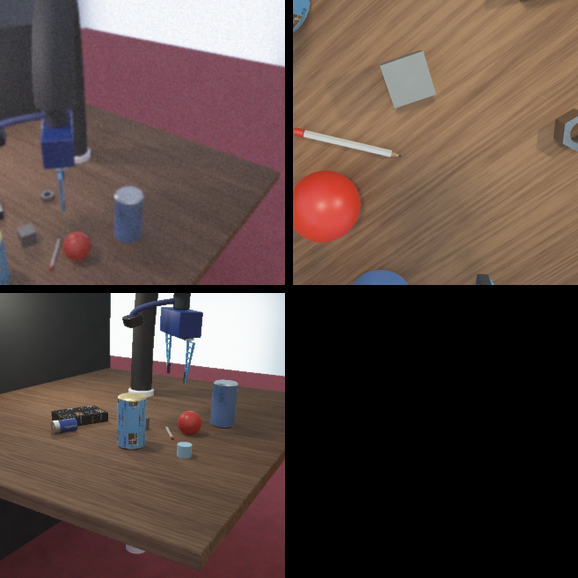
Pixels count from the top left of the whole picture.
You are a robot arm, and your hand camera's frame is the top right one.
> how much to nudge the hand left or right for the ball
Left: 4.9 centimeters
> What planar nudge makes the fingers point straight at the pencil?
Left: 4.1 centimeters, up: 3.0 centimeters
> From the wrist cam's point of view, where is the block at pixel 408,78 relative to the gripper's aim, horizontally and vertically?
Right: 1.6 centimeters, up: 9.0 centimeters
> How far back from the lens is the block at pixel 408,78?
Roughly 23.0 centimeters
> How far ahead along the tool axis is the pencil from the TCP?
Roughly 13.0 centimeters
